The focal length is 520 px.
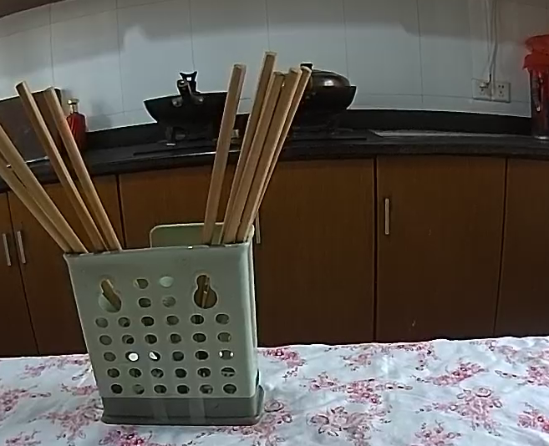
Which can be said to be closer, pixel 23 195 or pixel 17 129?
pixel 23 195

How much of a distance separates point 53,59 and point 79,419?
1.83 meters

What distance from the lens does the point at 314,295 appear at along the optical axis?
1456 millimetres

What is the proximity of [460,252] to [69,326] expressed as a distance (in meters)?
1.18

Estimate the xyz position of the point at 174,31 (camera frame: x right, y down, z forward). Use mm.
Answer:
(-363, -728, 1814)

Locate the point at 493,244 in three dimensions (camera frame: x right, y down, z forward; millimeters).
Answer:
(637, 41, 1419)

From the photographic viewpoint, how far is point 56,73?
183.8cm

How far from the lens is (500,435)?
312 mm

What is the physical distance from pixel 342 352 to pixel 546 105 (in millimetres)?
1685

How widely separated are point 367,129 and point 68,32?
3.908 ft

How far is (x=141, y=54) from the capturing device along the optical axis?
1.83 meters

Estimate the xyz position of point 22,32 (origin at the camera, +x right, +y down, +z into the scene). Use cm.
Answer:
(-98.5, -81.4, 180.6)

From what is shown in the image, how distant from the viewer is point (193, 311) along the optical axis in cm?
32.7

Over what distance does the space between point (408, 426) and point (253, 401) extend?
4.38 inches

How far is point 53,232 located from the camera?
31.3 centimetres

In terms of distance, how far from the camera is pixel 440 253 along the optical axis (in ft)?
4.68

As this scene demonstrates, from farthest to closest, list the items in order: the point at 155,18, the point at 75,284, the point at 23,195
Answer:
the point at 155,18
the point at 75,284
the point at 23,195

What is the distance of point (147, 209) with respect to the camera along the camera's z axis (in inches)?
55.29

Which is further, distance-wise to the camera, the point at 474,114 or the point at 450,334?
the point at 474,114

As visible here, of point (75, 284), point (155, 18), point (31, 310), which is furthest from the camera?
point (155, 18)

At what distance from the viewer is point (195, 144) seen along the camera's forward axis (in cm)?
150.8

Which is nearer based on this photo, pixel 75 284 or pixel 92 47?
pixel 75 284

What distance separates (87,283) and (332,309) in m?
1.19
